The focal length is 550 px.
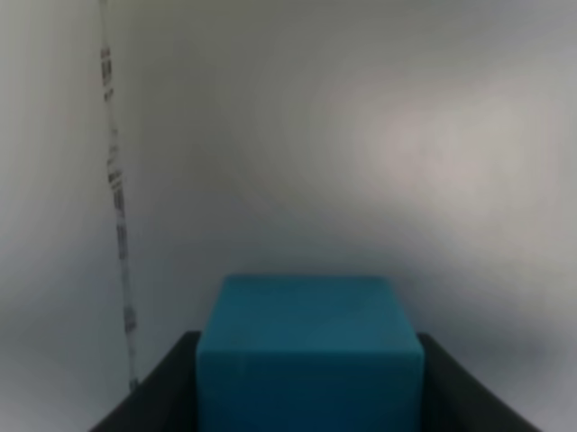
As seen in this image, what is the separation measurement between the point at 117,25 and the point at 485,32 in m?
0.08

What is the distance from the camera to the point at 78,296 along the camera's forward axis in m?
0.14

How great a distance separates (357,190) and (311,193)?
0.035 ft

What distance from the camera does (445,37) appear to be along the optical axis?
4.70 inches

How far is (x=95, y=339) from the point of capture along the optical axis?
5.55 inches

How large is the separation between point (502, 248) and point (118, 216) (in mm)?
92

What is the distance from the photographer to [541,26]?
4.67 inches

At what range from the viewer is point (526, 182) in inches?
5.01

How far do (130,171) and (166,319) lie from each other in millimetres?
38

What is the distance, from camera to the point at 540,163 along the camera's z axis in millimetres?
126

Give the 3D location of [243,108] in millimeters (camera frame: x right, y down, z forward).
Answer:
(-10, -24, 124)

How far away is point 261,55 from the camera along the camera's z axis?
0.12m

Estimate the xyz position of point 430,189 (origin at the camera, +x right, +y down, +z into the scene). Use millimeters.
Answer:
(33, -5, 128)

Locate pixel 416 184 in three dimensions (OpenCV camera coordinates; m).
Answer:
(0.030, -0.007, 0.128)

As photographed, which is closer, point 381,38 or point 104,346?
point 381,38

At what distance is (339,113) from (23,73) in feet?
0.23

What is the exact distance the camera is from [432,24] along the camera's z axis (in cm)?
11.9

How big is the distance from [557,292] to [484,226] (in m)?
0.03

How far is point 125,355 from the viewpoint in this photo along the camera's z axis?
142mm
